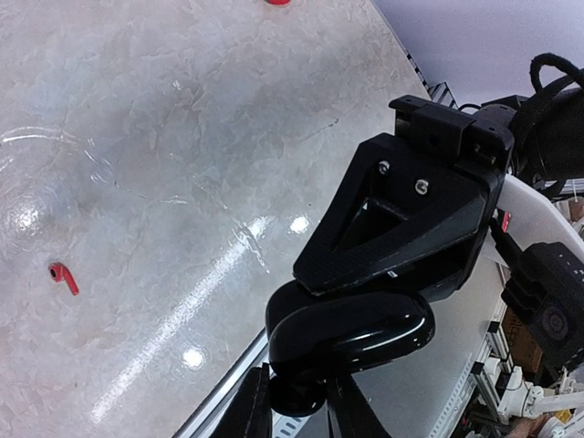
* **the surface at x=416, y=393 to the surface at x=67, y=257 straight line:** 53.7 centimeters.
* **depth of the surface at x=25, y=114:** 19.5 centimeters.
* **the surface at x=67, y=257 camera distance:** 21.7 centimeters.
